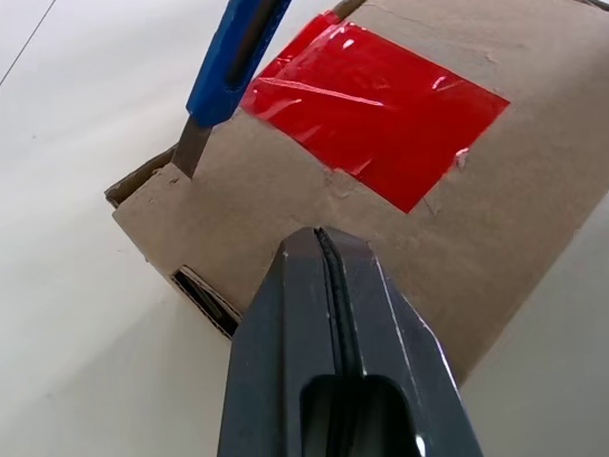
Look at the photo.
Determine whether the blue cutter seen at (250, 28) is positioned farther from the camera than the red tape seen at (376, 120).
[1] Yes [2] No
2
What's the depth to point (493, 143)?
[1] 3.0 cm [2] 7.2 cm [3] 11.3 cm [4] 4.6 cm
3
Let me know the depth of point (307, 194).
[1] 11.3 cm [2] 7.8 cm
1
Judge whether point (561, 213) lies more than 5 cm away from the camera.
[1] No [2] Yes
2
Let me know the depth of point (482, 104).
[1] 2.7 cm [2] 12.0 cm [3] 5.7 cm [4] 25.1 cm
2
